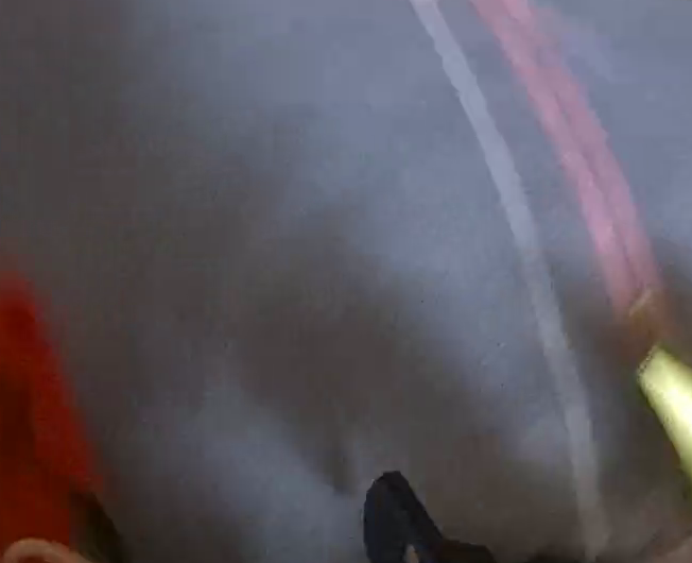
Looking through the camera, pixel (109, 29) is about 17.1 centimetres away.
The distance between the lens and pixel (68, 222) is 13.8 centimetres.
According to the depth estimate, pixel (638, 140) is 21.6 centimetres from the camera.
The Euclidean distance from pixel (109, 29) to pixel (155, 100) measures 3.2 centimetres.
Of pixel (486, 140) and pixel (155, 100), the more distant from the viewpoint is pixel (486, 140).
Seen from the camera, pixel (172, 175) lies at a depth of 15.2 centimetres.
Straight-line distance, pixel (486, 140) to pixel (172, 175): 9.3 centimetres.
